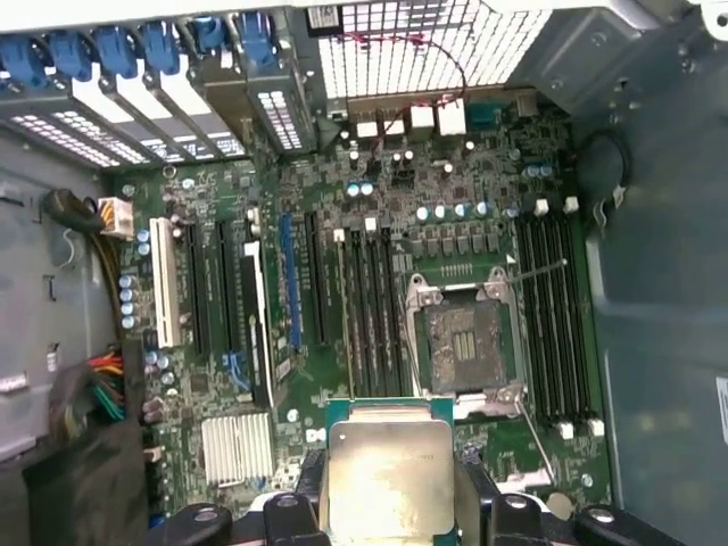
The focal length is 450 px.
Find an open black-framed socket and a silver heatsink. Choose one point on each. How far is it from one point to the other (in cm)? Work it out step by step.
Open black-framed socket: pixel (464, 348), depth: about 30.4 cm
Silver heatsink: pixel (236, 444), depth: about 29.5 cm
Difference across the image: about 16.4 cm
Depth difference = 30.4 - 29.5 = 0.9 cm
Distance = sqrt(difference across the image^2 + depth difference^2) = sqrt(16.4^2 + 0.9^2) = 16.4 cm
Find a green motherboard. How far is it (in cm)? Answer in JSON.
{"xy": [340, 192], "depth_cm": 31.0}
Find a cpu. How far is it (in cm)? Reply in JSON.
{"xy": [387, 469], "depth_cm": 15.1}
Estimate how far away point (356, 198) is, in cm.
30.9
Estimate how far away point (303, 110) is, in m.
0.246
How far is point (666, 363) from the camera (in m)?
0.239
